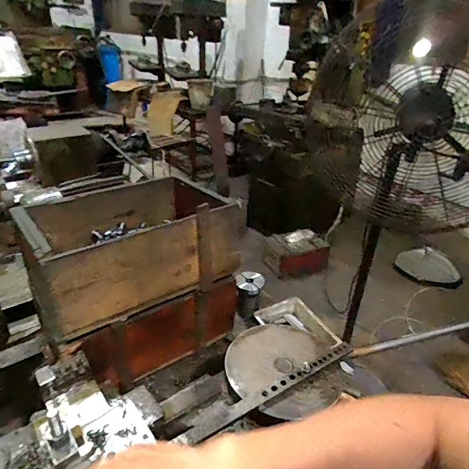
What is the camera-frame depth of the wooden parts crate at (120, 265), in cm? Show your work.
Edges: (28, 274), (246, 215)
Actual size across the line of sight ≈ 43.5 cm
Size in pixels = √((246 − 28)² + (274 − 215)²) = 226 px
Focal length ≈ 370 px
Depth = focal length × actual size ÷ size in pixels = 370 × 43.5 ÷ 226 = 71.2 cm
